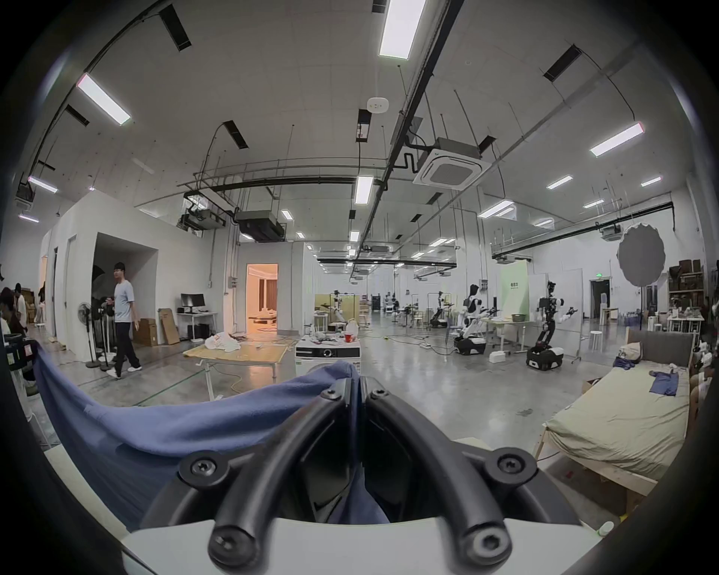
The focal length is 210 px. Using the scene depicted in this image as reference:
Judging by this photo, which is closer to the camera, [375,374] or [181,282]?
[375,374]

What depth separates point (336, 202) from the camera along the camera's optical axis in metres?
8.661

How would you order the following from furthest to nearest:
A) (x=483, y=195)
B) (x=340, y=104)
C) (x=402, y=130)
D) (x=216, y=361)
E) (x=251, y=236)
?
(x=483, y=195)
(x=251, y=236)
(x=340, y=104)
(x=402, y=130)
(x=216, y=361)

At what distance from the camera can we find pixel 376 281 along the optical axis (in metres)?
8.816

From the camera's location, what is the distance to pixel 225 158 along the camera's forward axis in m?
4.831

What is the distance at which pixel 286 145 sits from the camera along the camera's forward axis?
4816mm

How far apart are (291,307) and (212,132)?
5.773 m

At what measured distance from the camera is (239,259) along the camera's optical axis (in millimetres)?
6560

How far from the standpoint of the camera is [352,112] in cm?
379.8

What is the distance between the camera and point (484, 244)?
6523mm

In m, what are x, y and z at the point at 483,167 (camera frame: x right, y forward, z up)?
(1.987, 2.691, 1.927)

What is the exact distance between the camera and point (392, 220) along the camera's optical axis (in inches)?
380.94

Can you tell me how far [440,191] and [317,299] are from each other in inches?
249.19

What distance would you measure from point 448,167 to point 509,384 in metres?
3.474

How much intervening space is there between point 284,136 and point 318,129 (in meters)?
0.939

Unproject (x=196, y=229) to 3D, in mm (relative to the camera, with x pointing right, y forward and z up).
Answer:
(-5210, 5310, 1868)

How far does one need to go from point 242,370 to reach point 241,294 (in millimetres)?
3932

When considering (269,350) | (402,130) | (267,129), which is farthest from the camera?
(267,129)

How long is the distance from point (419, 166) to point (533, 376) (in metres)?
3.957

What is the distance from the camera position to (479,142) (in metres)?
4.253

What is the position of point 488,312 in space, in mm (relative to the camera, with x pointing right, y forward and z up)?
(2969, 4309, -554)

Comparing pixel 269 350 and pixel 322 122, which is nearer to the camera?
pixel 269 350

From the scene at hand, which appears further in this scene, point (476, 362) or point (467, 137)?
point (467, 137)
